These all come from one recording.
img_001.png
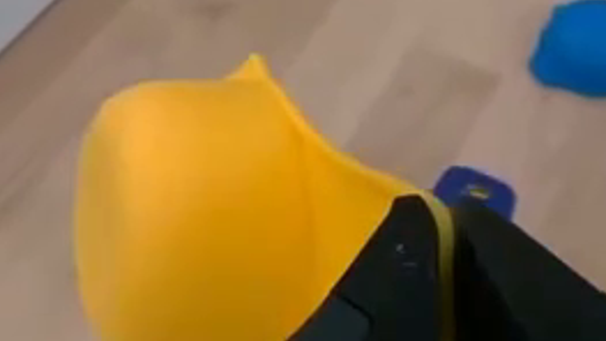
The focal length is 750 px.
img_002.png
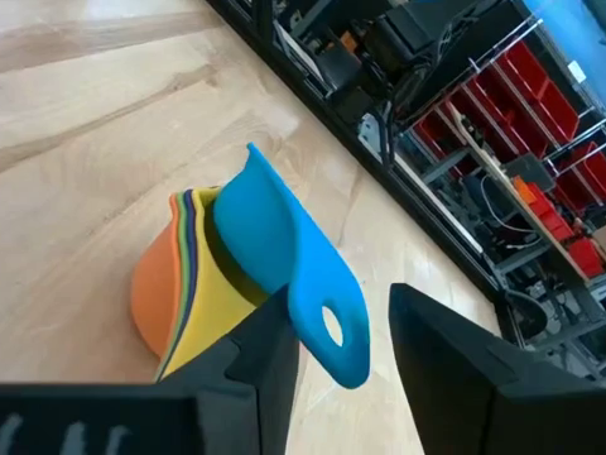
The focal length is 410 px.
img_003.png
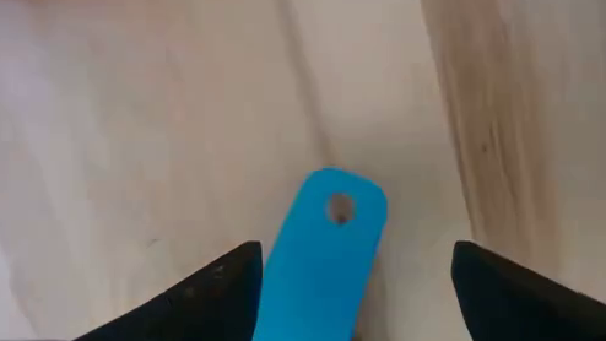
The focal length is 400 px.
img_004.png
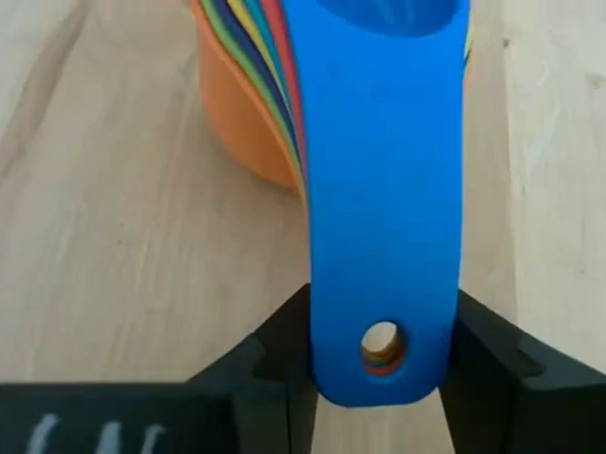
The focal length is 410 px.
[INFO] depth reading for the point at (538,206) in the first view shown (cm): 31.8
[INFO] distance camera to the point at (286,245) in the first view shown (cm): 15.0
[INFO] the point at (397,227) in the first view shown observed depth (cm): 9.4
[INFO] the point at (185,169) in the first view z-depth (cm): 15.1
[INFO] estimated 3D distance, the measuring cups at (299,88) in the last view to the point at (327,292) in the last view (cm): 3.6
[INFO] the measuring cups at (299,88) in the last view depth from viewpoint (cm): 7.0
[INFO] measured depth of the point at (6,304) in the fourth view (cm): 13.0
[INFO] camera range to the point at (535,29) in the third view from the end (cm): 352.4
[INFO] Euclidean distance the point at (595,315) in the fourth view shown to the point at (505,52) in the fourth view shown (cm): 13.0
